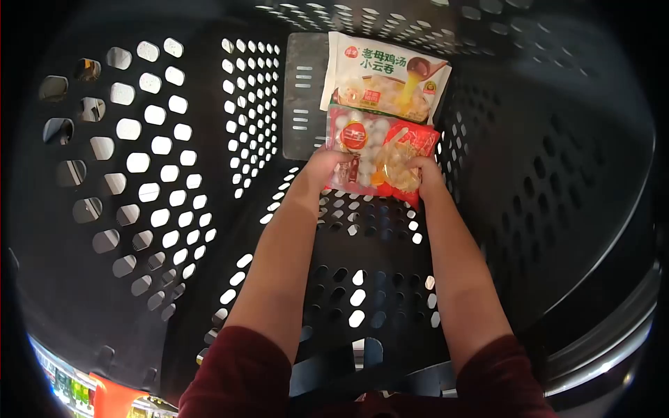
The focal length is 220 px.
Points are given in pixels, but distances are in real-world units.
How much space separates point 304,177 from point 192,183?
6.40 inches

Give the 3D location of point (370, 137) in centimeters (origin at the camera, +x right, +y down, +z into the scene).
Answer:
(6.2, -15.6, 39.1)

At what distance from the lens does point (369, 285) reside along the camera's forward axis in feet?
0.978

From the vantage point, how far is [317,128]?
0.450 m

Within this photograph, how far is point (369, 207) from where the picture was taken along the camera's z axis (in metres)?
0.417

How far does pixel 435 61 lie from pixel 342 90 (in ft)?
0.610

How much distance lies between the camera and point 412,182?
0.396 meters

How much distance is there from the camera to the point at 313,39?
0.309 meters

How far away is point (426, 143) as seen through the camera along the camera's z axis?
0.362 m

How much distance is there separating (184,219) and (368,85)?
348 millimetres

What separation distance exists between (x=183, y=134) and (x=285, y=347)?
0.757 ft

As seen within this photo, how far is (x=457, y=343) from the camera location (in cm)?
18.6

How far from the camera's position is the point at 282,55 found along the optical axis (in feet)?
1.046

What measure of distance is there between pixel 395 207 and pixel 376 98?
0.711ft

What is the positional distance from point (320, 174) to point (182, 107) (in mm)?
225

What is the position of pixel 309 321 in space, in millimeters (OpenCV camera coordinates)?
(-36, 130, 249)

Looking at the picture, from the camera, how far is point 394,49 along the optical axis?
0.913ft

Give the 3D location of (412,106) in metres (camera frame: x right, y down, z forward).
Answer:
(0.139, -0.209, 0.346)
